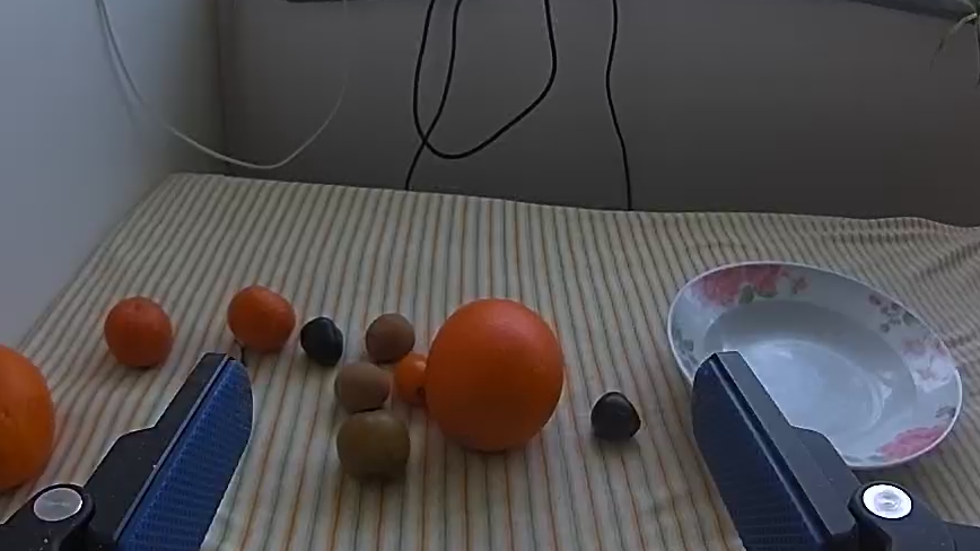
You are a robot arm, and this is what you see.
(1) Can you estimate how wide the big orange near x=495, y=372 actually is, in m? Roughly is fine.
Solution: Somewhere near 0.06 m.
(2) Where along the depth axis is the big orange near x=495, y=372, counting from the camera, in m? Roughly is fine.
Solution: Roughly 0.29 m.
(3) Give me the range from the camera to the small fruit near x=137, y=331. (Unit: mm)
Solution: About 329 mm.
